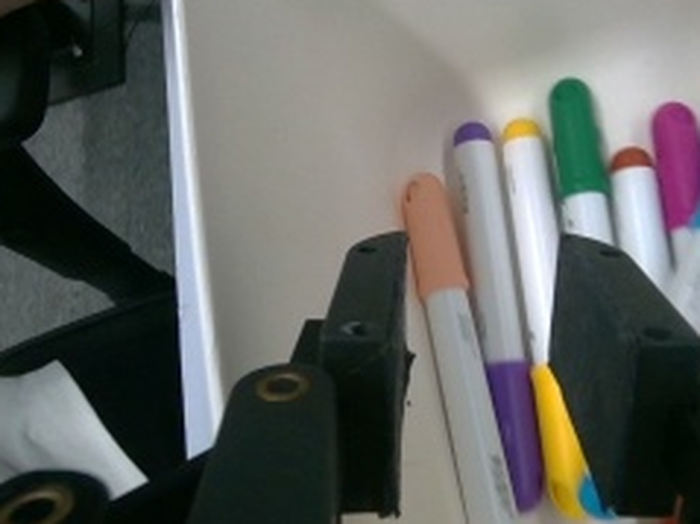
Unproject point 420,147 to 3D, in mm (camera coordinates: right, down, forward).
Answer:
(25, -40, 221)

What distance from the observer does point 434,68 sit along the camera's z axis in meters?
0.216

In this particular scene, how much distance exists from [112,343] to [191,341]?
0.610 ft

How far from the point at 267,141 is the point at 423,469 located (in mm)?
103

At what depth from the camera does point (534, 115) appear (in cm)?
22.7

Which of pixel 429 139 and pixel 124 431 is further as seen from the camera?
pixel 124 431

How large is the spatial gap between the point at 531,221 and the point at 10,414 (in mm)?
326

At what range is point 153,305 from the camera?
47.5 cm

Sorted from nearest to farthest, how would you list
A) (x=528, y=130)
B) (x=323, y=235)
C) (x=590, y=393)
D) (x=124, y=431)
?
(x=590, y=393) → (x=323, y=235) → (x=528, y=130) → (x=124, y=431)

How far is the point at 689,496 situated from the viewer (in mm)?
70

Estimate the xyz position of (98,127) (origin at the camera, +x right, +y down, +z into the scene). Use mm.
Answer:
(-465, -253, 1231)

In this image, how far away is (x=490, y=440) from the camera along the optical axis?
0.629 feet

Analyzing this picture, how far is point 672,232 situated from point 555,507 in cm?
9.4

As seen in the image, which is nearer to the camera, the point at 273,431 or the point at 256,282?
the point at 273,431

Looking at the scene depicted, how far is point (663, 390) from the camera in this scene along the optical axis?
7.0 cm

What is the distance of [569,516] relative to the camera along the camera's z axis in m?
0.189

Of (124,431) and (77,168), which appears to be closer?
(124,431)

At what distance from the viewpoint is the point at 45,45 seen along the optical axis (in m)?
0.315

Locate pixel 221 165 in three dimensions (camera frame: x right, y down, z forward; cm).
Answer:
(-2.2, -1.7, 11.1)

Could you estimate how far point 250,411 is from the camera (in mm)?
67

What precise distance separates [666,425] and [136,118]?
1245 millimetres

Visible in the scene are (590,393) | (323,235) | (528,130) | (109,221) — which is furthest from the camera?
(109,221)

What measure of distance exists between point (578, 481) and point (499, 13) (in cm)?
14.7
